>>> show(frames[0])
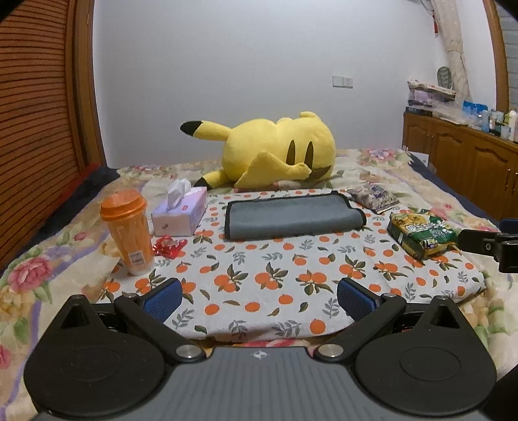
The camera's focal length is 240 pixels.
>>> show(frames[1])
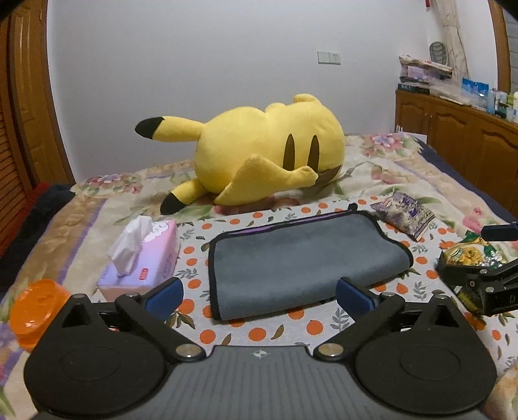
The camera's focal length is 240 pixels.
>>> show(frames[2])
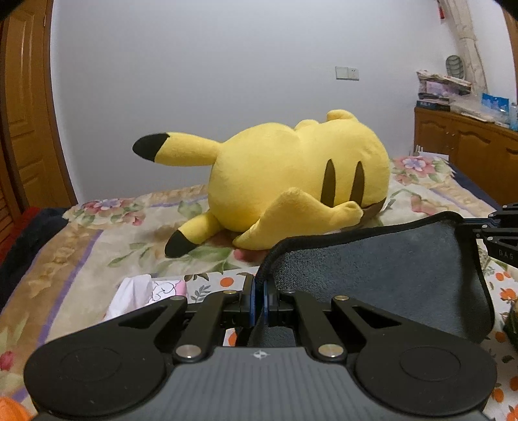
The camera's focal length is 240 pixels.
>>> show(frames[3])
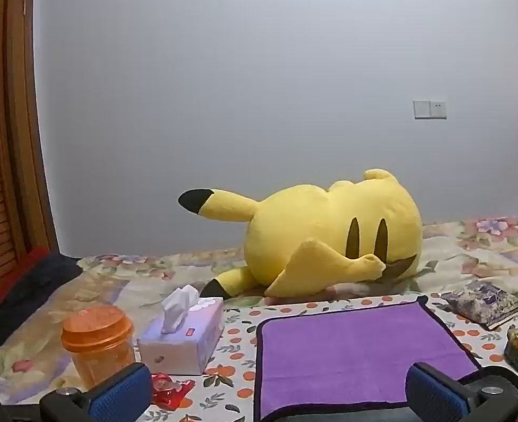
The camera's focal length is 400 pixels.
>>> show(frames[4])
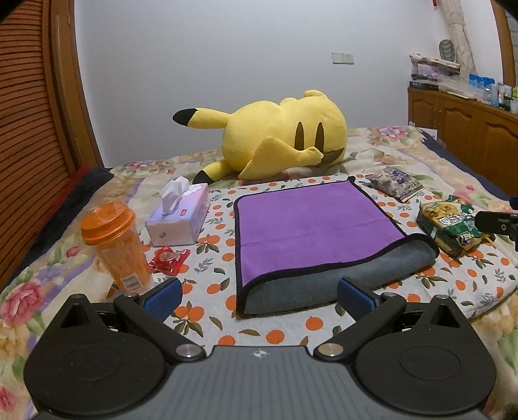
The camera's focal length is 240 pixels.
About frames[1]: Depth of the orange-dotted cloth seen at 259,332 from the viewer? About 10.5 in from the camera.
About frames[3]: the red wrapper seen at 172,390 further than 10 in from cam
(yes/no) yes
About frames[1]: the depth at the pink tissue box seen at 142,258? I'd estimate 12.0 in.
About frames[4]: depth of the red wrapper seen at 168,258 14.7 in from the camera.
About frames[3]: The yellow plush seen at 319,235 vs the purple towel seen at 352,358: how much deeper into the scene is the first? Looks like 11.1 in.
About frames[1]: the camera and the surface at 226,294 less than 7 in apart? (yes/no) no
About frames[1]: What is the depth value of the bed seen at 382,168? The bed seen at 382,168 sits about 27.5 in away.
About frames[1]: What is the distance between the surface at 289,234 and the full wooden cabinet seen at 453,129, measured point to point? ~55.5 in
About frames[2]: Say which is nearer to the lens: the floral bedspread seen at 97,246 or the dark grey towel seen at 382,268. the dark grey towel
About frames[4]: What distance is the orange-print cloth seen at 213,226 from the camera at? It's 18.5 in away.
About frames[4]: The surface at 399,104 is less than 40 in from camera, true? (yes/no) no
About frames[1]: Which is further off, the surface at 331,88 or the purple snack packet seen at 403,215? The surface at 331,88 is more distant.
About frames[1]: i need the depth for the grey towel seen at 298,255 14.4 in, roughly.
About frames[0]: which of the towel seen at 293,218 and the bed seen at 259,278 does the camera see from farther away The towel is further away.
